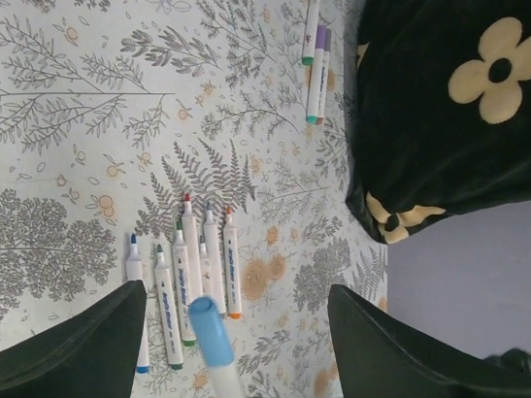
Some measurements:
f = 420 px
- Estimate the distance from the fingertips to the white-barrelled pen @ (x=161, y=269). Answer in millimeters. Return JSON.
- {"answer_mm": 206}
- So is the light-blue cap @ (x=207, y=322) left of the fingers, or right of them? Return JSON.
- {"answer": "left"}
